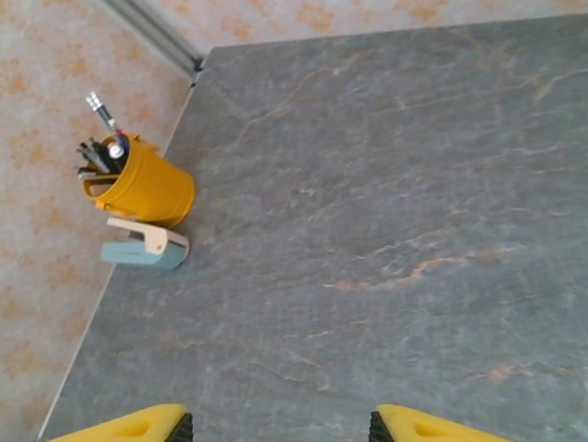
The spot at x=99, y=359 is farther from the camera than the spot at x=433, y=425 by 57.6 cm.
The depth of the spot at x=35, y=296 is 70.6 cm.
The estimated distance from the spot at x=159, y=323 to the spot at x=430, y=117 is 40.9 cm.
The spot at x=433, y=425 lies at a distance from the spot at x=35, y=296 of about 75.1 cm.
